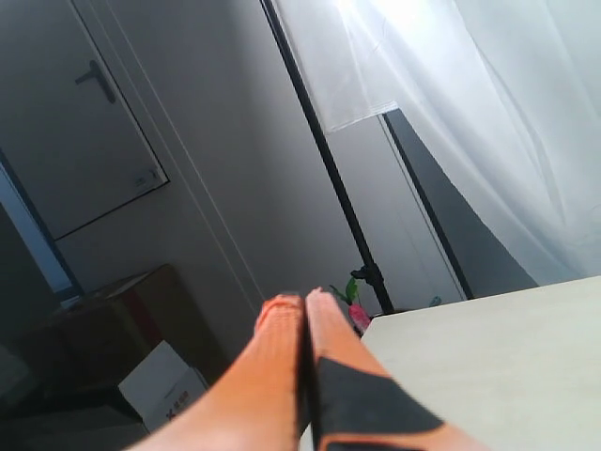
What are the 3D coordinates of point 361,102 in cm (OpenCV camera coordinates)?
(11.3, -18.4, 84.0)

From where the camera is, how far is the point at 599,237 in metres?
0.70

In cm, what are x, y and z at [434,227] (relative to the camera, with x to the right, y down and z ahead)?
(32.5, 5.7, 111.2)

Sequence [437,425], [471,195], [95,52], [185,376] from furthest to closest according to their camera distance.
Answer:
[95,52] → [185,376] → [471,195] → [437,425]

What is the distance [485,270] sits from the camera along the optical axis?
1.08 metres

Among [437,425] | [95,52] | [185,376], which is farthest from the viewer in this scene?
[95,52]

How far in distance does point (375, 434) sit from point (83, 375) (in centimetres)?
161.1

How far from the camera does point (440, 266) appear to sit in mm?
1137

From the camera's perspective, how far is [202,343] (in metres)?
1.51

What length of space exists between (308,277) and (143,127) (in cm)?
68.3

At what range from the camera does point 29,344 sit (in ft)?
4.91

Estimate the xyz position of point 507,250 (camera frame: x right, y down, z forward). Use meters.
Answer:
(0.362, 0.081, 0.810)

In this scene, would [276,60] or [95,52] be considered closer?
[276,60]

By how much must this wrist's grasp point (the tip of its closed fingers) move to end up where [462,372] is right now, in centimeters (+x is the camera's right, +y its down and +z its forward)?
(19.5, 17.1, 44.2)

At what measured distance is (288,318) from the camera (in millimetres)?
99

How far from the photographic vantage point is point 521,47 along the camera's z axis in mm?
660

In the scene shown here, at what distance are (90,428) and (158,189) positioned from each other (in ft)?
2.27

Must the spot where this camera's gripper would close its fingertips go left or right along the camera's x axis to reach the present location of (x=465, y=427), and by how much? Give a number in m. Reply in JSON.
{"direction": "right", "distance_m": 0.168}

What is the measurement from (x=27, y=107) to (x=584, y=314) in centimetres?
168.1

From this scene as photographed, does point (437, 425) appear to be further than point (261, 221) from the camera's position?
No

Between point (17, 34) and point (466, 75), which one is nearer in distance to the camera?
point (466, 75)

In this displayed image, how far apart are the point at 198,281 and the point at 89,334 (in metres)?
0.35

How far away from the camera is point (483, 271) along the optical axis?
1.09 meters

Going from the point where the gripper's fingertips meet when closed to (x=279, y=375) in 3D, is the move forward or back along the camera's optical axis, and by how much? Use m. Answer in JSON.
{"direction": "back", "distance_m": 0.041}

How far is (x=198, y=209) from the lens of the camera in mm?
1437

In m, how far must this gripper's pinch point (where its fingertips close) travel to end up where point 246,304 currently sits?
1.40

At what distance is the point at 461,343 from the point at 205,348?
1077 mm
